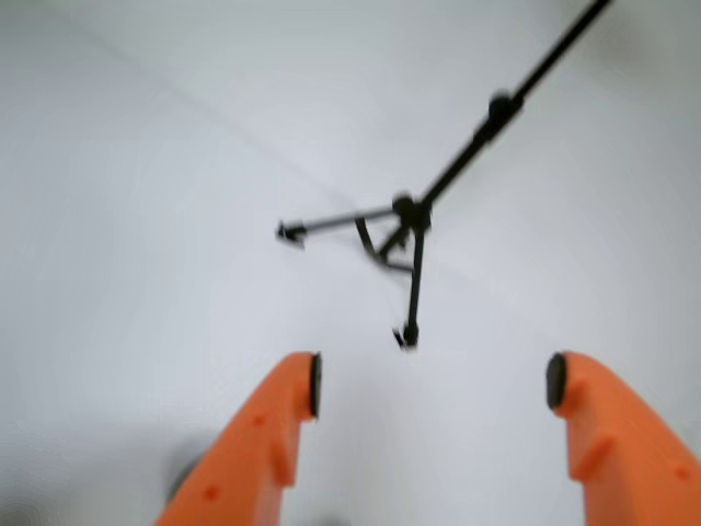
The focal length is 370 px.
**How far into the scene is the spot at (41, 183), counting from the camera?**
0.285 metres

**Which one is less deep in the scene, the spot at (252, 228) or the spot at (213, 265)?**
The spot at (213, 265)

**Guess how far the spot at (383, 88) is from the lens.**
0.407 metres

